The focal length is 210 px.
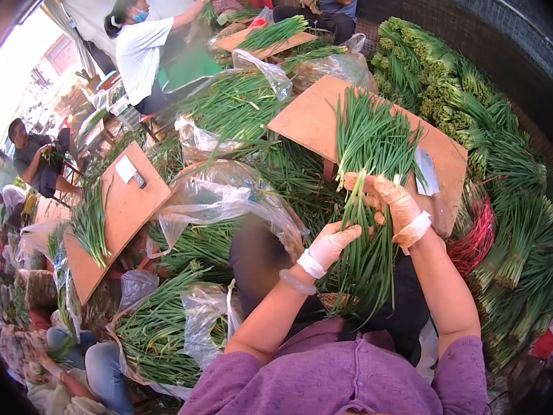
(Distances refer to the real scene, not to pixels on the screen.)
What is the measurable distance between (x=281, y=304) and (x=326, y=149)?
45.7 cm

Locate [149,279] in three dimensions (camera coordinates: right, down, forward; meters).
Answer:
(-0.462, 0.264, 0.638)

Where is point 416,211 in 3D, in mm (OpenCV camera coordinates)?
(202, 8, 260)

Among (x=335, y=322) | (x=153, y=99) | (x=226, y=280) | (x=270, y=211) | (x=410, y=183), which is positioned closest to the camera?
(x=335, y=322)

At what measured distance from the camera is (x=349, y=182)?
0.333m

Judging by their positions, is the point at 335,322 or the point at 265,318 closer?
the point at 265,318

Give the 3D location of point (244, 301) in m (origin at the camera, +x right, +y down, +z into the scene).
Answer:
(-0.083, 0.238, 0.500)

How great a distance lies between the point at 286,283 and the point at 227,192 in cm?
38.0

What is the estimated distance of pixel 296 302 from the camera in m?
0.343

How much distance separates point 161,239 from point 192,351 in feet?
1.533

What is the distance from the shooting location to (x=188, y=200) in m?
0.720

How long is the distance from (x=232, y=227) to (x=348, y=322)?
0.476 meters

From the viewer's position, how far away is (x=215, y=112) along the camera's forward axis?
804 millimetres

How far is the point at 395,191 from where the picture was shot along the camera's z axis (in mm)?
271

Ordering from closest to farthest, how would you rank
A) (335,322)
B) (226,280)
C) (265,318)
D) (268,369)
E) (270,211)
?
1. (268,369)
2. (265,318)
3. (335,322)
4. (270,211)
5. (226,280)

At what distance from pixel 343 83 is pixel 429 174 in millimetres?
493

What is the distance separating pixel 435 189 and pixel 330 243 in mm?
427

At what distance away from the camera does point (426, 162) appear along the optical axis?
539 mm

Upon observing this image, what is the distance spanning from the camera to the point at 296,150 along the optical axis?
3.021ft

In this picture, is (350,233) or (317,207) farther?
(317,207)

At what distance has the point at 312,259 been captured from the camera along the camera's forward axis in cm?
34.2

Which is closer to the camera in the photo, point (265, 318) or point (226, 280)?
point (265, 318)

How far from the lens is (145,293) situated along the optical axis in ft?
2.025
